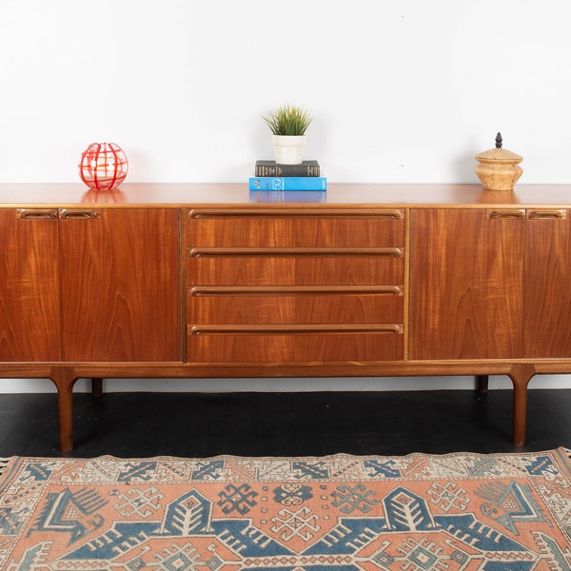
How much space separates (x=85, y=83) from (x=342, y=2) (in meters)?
1.03

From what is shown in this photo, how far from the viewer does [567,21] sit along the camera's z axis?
3252 mm

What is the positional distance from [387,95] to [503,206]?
77cm

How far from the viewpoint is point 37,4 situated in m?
3.18

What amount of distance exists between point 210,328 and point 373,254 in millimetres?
599

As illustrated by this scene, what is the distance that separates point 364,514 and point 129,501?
2.30 ft

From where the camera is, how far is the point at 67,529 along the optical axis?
2.38m

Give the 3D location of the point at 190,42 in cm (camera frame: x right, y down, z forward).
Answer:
(-36, -93, 323)

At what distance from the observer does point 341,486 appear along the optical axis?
2615 mm

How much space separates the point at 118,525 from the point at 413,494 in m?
0.88

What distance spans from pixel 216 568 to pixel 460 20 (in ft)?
7.23

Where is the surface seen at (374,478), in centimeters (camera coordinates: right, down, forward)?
(28, 61, 267)

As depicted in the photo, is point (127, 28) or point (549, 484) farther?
point (127, 28)

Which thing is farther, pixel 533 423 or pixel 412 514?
pixel 533 423

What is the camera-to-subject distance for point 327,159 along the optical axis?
131 inches

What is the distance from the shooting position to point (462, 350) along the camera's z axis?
9.46ft

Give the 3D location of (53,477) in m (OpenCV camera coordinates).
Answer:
(-0.74, 0.61, 2.68)

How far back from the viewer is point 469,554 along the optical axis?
2254 mm

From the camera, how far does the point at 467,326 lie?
2869 mm

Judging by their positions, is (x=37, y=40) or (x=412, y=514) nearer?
(x=412, y=514)

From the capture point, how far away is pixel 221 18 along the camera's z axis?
321 cm
